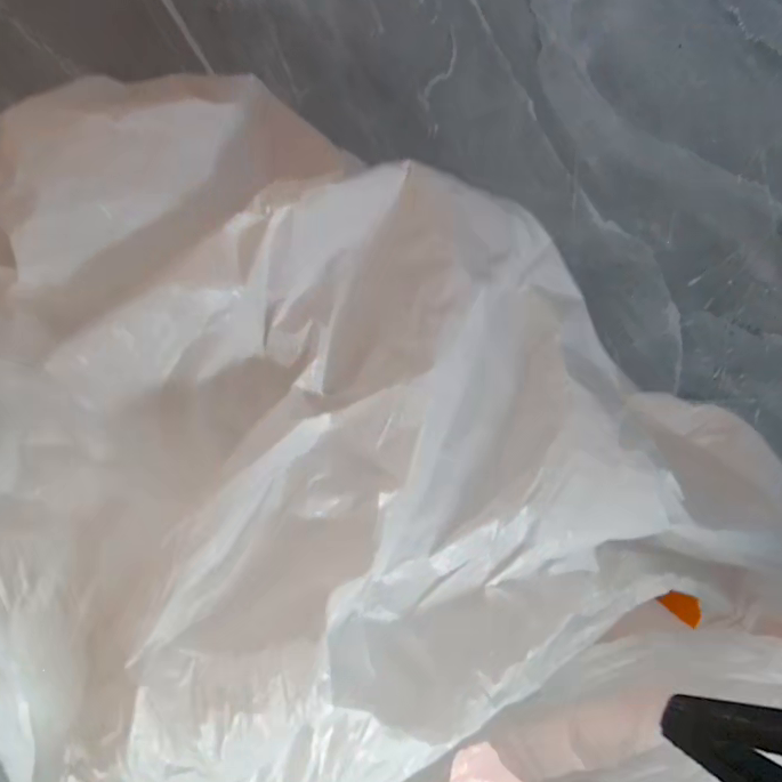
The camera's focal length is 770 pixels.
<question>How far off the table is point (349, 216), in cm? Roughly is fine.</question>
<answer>It's 14 cm up.</answer>
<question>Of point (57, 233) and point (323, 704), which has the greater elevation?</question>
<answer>It's point (323, 704).</answer>
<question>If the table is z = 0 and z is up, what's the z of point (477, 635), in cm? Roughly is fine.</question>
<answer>Its height is 16 cm.</answer>
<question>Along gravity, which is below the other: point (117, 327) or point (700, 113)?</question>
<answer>Point (700, 113) is lower.</answer>
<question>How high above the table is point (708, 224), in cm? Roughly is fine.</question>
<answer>Its height is 0 cm.</answer>
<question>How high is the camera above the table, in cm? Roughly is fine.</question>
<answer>The camera is at 31 cm.</answer>
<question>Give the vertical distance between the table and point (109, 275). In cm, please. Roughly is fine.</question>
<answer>It's 14 cm up.</answer>
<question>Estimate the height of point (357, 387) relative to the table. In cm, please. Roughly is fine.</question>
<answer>Its height is 15 cm.</answer>
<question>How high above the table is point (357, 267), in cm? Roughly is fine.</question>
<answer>Its height is 14 cm.</answer>
